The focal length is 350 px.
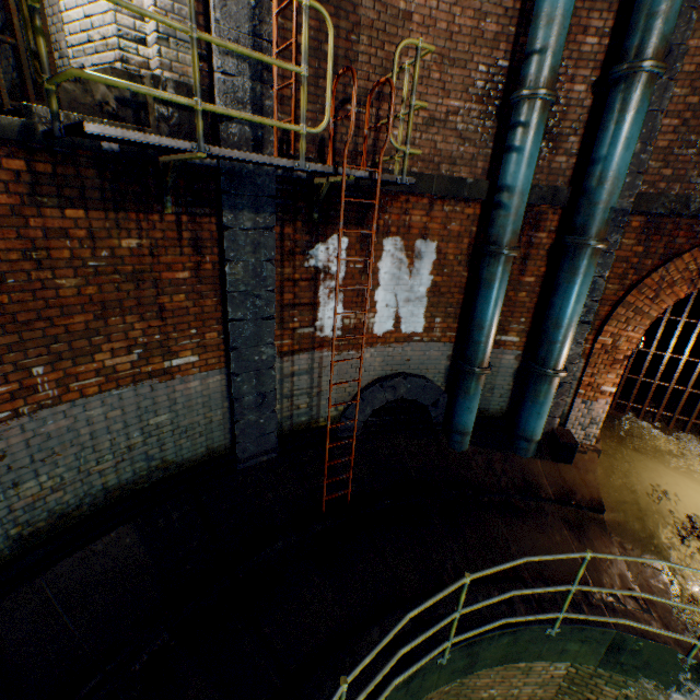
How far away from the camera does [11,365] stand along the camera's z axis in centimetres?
325

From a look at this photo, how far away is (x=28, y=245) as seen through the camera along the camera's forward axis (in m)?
3.13

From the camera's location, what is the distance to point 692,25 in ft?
14.9

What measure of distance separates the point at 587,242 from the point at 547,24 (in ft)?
9.19

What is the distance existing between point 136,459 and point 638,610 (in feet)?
21.6

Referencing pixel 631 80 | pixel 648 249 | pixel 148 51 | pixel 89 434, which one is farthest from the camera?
pixel 648 249

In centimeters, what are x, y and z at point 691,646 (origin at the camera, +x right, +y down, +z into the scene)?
(380, 330, 389)

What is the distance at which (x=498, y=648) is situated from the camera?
13.6 feet

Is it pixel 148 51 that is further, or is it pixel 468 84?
pixel 468 84

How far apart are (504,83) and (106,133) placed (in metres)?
5.23

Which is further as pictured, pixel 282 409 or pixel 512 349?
pixel 512 349

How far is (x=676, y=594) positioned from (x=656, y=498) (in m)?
2.14

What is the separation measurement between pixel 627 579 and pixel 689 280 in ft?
15.2

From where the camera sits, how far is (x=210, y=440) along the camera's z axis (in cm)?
520

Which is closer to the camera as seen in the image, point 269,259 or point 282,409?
point 269,259

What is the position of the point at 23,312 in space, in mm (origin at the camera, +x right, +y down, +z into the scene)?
(-3006, -347, 3223)

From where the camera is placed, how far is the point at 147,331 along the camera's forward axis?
4.12m

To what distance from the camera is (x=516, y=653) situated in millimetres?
4262

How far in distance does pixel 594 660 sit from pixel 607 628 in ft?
1.92

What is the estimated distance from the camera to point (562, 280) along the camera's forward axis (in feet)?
18.3

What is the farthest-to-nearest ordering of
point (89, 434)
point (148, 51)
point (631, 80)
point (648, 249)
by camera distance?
point (648, 249)
point (631, 80)
point (89, 434)
point (148, 51)

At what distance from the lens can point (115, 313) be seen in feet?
12.5

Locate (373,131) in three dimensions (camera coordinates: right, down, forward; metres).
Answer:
(0.33, -3.02, 4.84)
